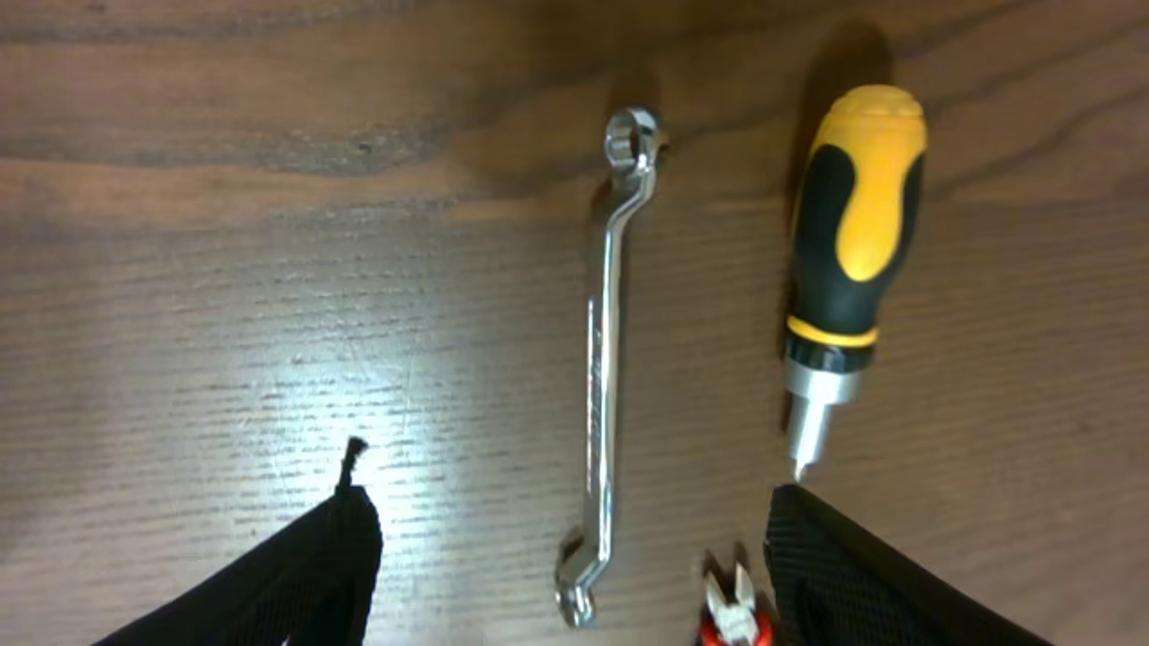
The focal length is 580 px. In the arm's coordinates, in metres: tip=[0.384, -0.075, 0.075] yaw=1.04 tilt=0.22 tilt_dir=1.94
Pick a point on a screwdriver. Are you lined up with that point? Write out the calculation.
Screwdriver: at (855, 209)
Spot straight below the gripper: (531, 363)
Error right in the picture ≈ 0.079 m
Error up in the picture ≈ 0.049 m
Picture right, in the arm's axes = (cos(yaw), sin(yaw)) = (cos(1.04), sin(1.04)) = (0.506, 0.862)
Picture up, in the arm's axes = (-sin(yaw), cos(yaw)) = (-0.862, 0.506)
Move = error right × picture right + error up × picture up = 0.079 × (0.506, 0.862) + 0.049 × (-0.862, 0.506) = (-0.002, 0.093) m
Goal = tip + move = (0.384, -0.075) + (-0.002, 0.093) = (0.382, 0.018) m
Distance to move = √((-0.002)² + 0.093²) = 0.093 m
Lined up (within 0.02 m)? 0.093 ≥ 0.02, so no
